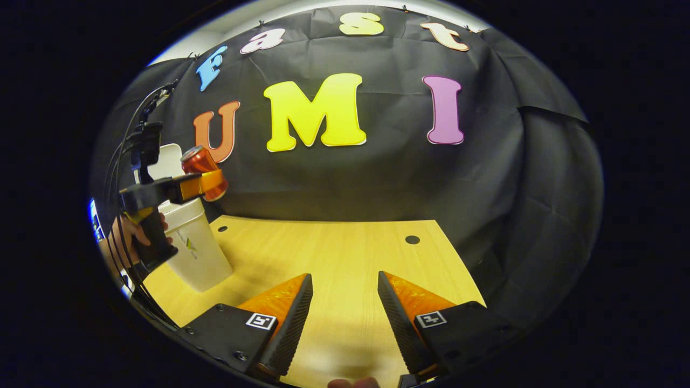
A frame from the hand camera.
From the viewpoint of this photo, the point at column 313, row 166 is 57.0 cm away.
The distance between the lens and the point at column 410, row 97 is 42.5 cm.
Looking through the camera, the point at column 448, row 108 is about 42.0 cm away.
Of the two, the point at column 426, row 190 and the point at column 351, row 84, the one nearest the camera is the point at column 351, row 84.
